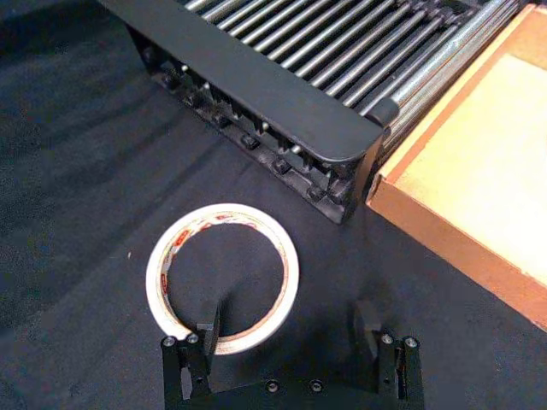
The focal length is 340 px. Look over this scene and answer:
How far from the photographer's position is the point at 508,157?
0.778 feet

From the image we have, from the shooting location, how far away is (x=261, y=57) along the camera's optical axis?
0.572ft

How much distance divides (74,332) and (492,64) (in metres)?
0.36

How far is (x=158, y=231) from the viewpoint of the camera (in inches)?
9.00

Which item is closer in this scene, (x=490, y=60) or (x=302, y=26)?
(x=490, y=60)

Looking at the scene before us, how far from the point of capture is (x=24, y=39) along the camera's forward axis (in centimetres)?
34.1

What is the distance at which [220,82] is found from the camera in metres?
0.17

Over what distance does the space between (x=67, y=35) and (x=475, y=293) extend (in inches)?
16.78

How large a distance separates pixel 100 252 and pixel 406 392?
0.20 metres

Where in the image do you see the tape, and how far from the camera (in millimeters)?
(222, 277), 211 millimeters

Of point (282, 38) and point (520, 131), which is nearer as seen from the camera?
point (520, 131)

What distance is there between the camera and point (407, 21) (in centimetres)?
29.1

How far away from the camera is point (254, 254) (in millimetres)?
217

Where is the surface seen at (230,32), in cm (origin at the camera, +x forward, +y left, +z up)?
(30.1, 4.1, 16.1)

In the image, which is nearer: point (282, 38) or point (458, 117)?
point (458, 117)

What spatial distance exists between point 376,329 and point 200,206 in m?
0.14

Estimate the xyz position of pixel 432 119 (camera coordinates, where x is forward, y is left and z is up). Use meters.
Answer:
(0.209, -0.098, 0.057)

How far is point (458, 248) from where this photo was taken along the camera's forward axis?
7.51 inches
